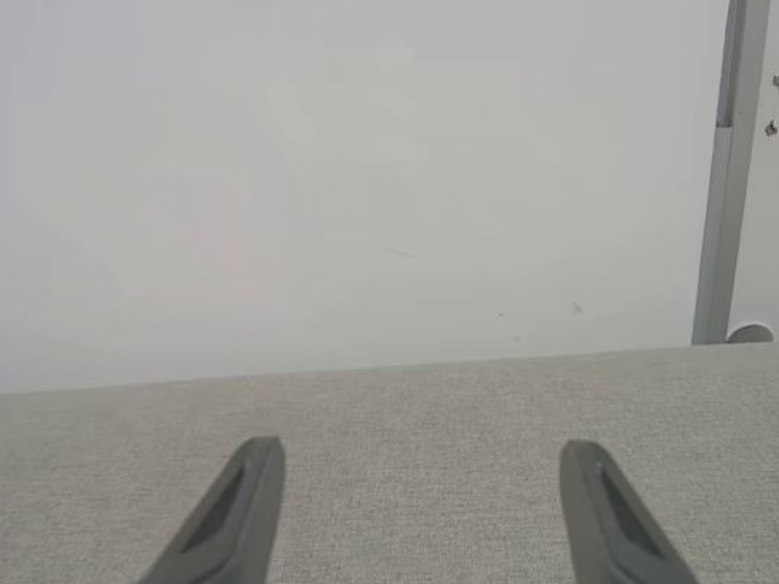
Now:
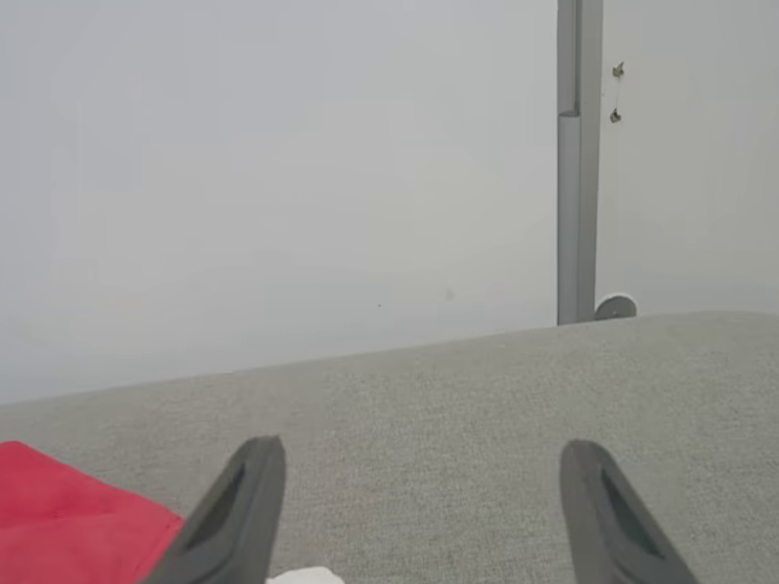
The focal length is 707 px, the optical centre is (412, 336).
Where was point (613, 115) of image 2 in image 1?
[769, 127]
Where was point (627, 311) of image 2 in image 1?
[764, 337]
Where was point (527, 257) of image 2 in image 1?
[665, 273]
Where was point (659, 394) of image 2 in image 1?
out of view
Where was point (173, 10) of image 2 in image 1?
out of view
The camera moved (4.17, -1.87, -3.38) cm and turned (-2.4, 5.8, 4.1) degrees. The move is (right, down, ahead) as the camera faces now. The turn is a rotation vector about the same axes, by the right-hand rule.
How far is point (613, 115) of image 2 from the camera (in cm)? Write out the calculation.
Match in image 1: (769, 127)
Lens distortion: small
With the camera's turn undone = (769, 127) rotated by (2.4, -5.8, -4.1) degrees = (671, 82)
Parallax in x = 671 - 613 = 58 px
Pixels from centre = 671 - 412 = 259 px
Depth = (focal length * move right - pixels from centre * move ahead) / parallax = (707 * 4.17 - 259 * (-3.38)) / 58 = (2948.19 - (-875.42)) / 58 = 3823.61 / 58 = 65.9 cm
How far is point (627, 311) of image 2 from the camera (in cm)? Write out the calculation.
Match in image 1: (764, 337)
Lens distortion: small
With the camera's turn undone = (764, 337) rotated by (2.4, -5.8, -4.1) degrees = (677, 286)
Parallax in x = 677 - 627 = 50 px
Pixels from centre = 677 - 412 = 265 px
Depth = (focal length * move right - pixels from centre * move ahead) / parallax = (707 * 4.17 - 265 * (-3.38)) / 50 = (2948.19 - (-895.7)) / 50 = 3843.89 / 50 = 76.9 cm
